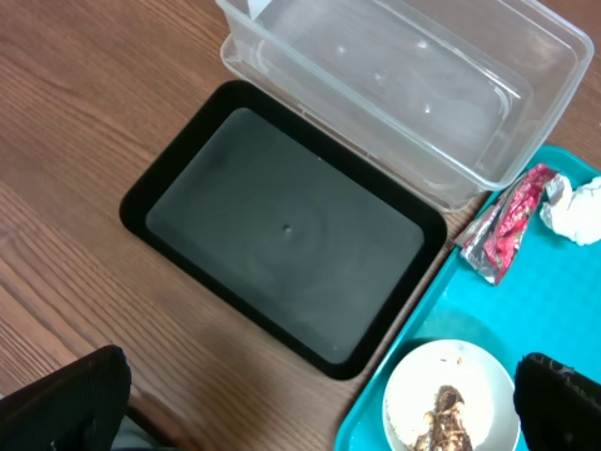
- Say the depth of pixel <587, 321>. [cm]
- 39.7 centimeters
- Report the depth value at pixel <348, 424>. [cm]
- 36.6 centimeters
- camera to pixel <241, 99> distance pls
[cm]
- 43.5 centimeters
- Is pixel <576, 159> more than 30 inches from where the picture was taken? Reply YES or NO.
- NO
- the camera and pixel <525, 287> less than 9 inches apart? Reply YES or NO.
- NO
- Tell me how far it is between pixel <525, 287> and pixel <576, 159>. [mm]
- 152 millimeters
